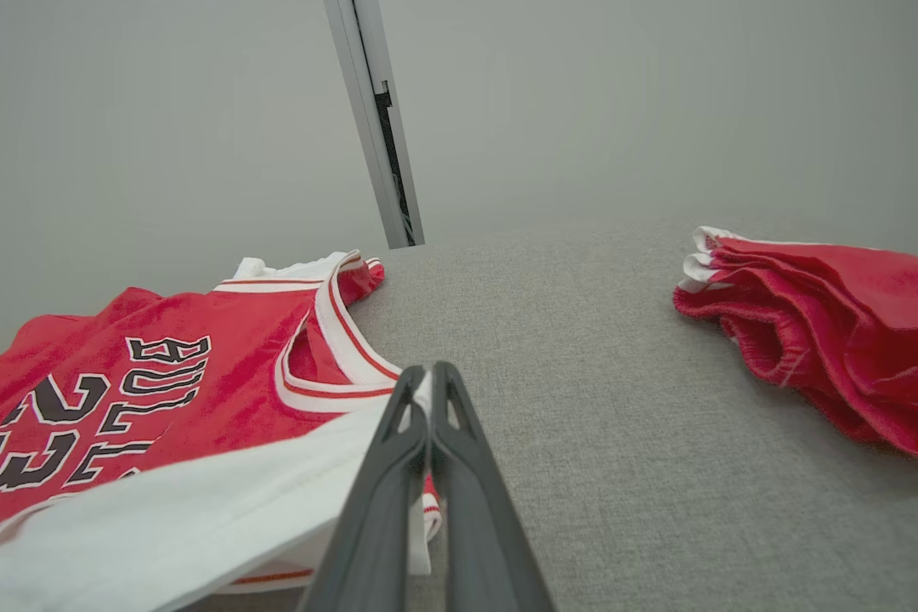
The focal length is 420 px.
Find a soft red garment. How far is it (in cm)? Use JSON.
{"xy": [841, 315], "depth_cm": 16.3}
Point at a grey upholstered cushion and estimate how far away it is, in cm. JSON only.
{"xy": [700, 500], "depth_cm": 15.9}
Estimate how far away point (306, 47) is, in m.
0.54
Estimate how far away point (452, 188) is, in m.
0.66
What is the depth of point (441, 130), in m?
0.61
